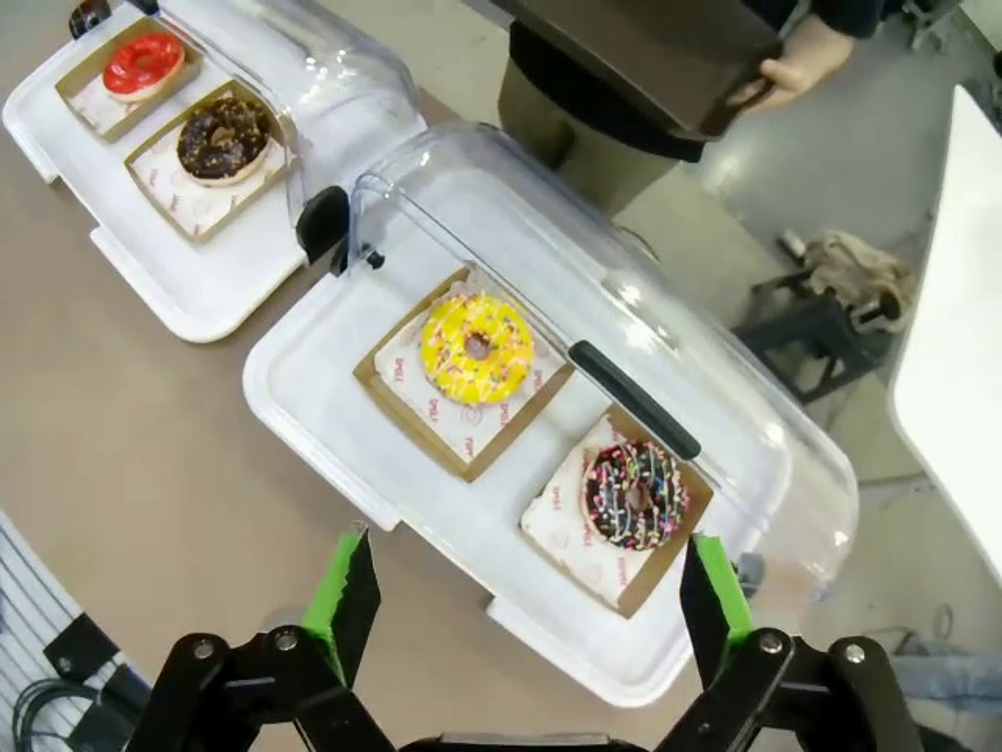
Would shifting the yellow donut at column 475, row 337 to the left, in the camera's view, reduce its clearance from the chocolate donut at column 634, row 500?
No
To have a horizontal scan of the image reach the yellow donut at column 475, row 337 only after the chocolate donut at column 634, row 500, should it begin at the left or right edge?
Right
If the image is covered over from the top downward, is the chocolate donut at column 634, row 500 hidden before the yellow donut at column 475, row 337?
No
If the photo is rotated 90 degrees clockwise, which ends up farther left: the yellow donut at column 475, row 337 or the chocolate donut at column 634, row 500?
The chocolate donut
